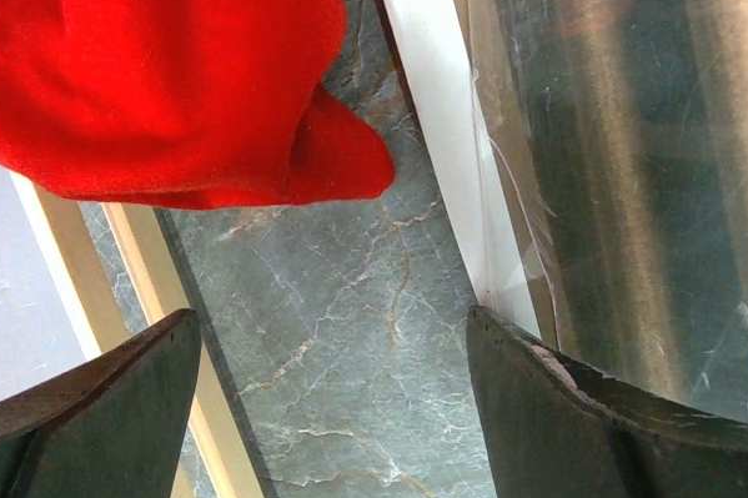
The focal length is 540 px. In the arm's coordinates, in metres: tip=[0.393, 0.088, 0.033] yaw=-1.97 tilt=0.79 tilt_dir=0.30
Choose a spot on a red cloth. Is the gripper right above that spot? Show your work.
Red cloth: pixel (119, 69)
Spot straight below the gripper: (373, 293)
Gap right in the picture: about -0.034 m
Gap up in the picture: about 0.066 m
Picture right, in the arm's axes = (cos(yaw), sin(yaw)) = (cos(-1.97), sin(-1.97)) = (-0.389, -0.921)
Picture up, in the arm's axes = (-sin(yaw), cos(yaw)) = (0.921, -0.389)
Move = gap right * picture right + gap up * picture up = -0.034 * (-0.389, -0.921) + 0.066 * (0.921, -0.389) = (0.074, 0.006) m
New position = tip + move = (0.393, 0.088) + (0.074, 0.006) = (0.467, 0.094) m
Distance to move = sqrt(0.074^2 + 0.006^2) = 0.074 m
Lined up (within 0.02 m)? 0.074 >= 0.02, so no
